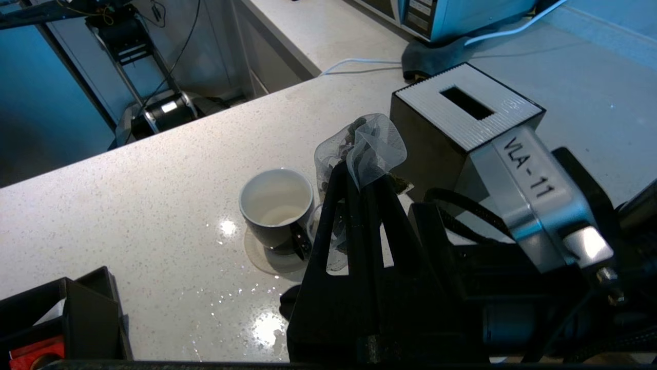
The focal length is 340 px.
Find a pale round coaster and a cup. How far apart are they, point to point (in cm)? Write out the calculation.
Pale round coaster: at (274, 263), depth ~ 45.0 cm
Cup: at (277, 198), depth ~ 43.5 cm
Gap across the image ~ 8.9 cm
Depth gap = 45.0 - 43.5 = 1.5 cm
Straight-line distance = sqrt(gap across the image**2 + depth gap**2) = sqrt(8.9**2 + 1.5**2) = 9.0 cm
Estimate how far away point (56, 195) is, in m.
0.536
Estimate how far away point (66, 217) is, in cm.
51.0
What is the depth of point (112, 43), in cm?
116.1
